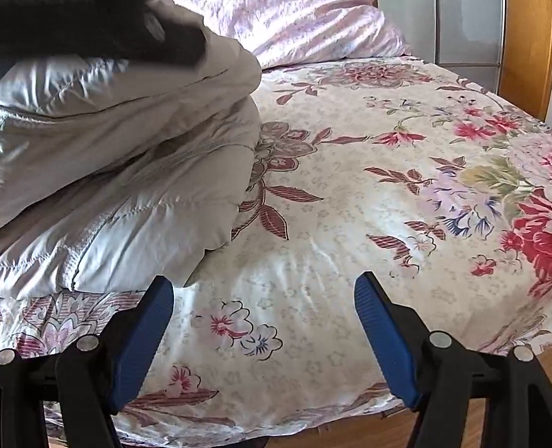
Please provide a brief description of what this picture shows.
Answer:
The picture shows a robotic gripper in front of a bed with a floral sheet, on which a puffy light grey padded item lies at the left, with a pinkish pillow-like item behind.
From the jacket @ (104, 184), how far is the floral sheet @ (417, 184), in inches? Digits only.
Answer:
8.7
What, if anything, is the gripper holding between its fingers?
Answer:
The gripper is not holding anything.
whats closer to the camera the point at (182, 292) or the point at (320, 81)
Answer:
point at (182, 292)
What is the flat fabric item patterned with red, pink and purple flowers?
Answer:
It is a floral sheet covering a bed.
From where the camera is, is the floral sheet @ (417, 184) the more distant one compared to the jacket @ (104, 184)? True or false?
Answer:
True.
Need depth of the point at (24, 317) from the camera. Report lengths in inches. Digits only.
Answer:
6.3
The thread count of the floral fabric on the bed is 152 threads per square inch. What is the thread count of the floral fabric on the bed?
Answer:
152 threads per square inch
